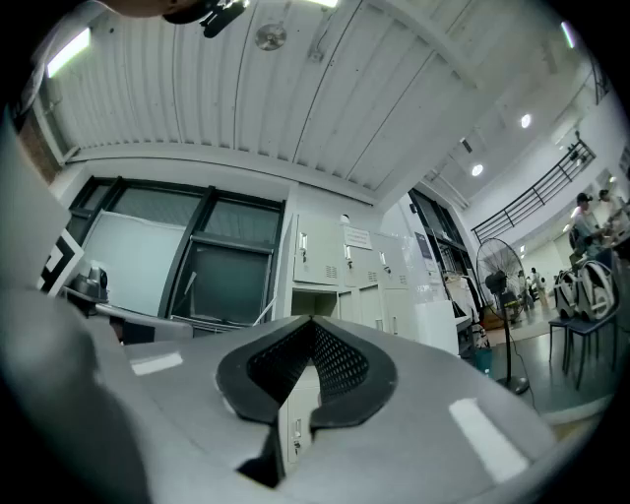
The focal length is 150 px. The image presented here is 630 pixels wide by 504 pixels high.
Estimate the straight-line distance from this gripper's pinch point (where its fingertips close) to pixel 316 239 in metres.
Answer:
0.752

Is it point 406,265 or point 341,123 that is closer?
point 406,265

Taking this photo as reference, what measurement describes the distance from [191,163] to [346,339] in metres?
2.129

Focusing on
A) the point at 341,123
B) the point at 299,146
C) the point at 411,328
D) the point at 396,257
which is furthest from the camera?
the point at 299,146

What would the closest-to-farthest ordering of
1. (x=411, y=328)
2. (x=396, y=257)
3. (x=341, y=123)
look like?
(x=411, y=328) < (x=396, y=257) < (x=341, y=123)

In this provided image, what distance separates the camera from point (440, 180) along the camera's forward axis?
3740 mm

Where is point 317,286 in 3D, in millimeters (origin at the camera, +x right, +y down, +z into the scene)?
(14, 196, 737)

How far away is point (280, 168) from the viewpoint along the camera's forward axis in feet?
5.155

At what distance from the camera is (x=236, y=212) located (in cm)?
169.9

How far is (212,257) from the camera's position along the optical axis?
4.392ft

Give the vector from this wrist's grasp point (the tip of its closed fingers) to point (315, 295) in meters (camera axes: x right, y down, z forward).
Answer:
(0.013, 0.312, 1.003)

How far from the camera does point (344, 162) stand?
1.652 m

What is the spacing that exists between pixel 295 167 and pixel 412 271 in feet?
5.485

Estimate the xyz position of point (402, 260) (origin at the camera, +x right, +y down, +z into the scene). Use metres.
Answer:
(0.684, 0.095, 1.065)

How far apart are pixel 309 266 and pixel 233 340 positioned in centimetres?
69.7

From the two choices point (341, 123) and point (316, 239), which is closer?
point (316, 239)

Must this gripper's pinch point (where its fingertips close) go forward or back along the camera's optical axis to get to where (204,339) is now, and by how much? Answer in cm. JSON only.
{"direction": "back", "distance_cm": 4.8}

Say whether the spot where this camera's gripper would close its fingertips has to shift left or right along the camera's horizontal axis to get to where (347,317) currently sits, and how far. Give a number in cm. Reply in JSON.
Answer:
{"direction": "right", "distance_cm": 16.8}

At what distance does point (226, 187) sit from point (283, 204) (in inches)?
28.81

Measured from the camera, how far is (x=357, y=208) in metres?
1.892

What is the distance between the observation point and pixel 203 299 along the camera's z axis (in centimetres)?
121.2

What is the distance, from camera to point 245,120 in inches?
46.19

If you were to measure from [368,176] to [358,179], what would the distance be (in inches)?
5.39

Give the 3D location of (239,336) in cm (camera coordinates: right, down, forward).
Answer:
(-4.1, 4.9, 7.0)

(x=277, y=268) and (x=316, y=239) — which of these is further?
(x=277, y=268)

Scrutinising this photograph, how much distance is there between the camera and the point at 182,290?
3.586 ft

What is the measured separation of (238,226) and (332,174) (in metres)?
1.340
